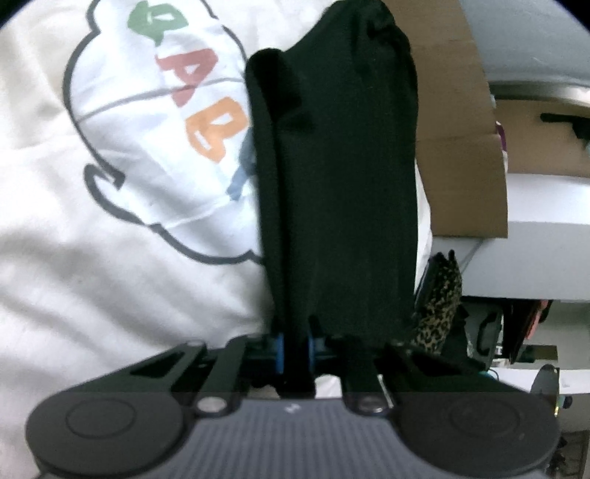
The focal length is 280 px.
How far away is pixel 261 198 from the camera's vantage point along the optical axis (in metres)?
0.137

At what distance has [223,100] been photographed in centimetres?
12.1

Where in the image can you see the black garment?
(339, 177)

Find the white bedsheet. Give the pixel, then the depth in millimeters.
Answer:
(92, 276), 78 millimeters

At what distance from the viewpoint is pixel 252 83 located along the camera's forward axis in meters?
0.133

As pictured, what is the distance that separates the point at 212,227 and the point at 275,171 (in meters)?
0.050

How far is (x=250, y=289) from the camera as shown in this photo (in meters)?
0.138

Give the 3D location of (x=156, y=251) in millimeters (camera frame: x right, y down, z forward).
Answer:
(-54, -2, 97)

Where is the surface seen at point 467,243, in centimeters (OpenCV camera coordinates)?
(44.1, -3.1, 58.1)

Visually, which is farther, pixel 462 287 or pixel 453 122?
pixel 462 287

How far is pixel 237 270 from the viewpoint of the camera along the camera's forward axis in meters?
0.130

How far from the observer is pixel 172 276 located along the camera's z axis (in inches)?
4.10

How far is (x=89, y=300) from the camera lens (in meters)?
0.078

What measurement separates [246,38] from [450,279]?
0.558 meters

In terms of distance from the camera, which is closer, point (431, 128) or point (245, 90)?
point (245, 90)

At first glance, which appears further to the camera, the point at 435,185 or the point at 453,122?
the point at 435,185

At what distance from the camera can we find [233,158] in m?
0.126

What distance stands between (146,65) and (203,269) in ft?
0.318

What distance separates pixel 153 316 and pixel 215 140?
0.084 m
